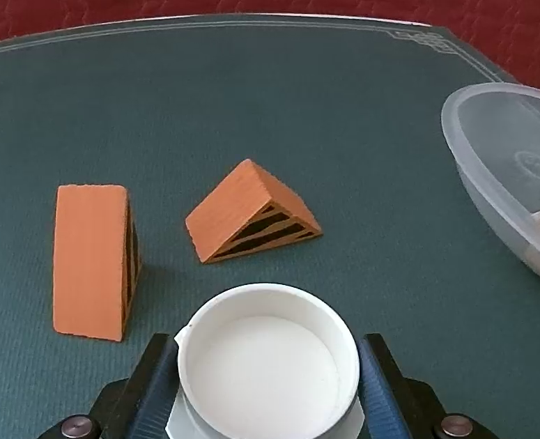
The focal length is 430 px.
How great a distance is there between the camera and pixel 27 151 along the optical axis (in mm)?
236

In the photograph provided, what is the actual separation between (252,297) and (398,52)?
1.223 ft

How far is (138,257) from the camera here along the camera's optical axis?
178 mm

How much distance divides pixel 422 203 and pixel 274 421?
0.521 feet

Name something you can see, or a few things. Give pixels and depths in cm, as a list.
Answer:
- bowl [477,131]: 25.8 cm
- white round cup [268,368]: 11.6 cm

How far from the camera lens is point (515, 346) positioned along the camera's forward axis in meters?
0.16

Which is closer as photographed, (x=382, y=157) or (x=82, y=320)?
(x=82, y=320)

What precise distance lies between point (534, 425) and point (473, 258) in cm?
9.0

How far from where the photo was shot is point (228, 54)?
0.36m

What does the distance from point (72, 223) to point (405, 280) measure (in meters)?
0.14

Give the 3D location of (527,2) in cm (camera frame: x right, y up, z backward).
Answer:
(45.6, 38.8, -59.1)

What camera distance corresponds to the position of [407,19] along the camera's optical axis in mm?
572

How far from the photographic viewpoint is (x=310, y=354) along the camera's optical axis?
0.12m

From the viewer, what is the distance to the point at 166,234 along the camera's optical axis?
0.635 feet

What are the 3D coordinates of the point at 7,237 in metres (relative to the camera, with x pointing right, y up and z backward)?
(-0.128, -0.008, -0.182)

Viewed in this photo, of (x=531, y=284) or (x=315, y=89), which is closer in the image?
(x=531, y=284)

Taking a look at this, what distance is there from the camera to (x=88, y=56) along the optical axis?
35.3cm

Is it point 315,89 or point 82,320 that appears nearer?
point 82,320
